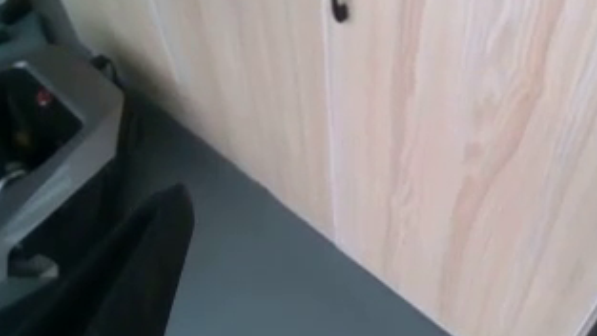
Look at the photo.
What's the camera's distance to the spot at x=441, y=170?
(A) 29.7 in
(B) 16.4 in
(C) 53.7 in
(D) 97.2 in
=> A
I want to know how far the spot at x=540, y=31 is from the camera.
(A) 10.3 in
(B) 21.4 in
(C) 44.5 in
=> B
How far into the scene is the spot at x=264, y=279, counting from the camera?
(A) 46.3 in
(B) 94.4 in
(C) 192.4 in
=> A
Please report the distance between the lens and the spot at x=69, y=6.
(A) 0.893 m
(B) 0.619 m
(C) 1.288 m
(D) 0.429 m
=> C
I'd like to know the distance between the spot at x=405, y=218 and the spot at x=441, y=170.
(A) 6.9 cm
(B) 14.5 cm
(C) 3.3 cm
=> B
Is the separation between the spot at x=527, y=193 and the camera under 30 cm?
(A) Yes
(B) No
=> B
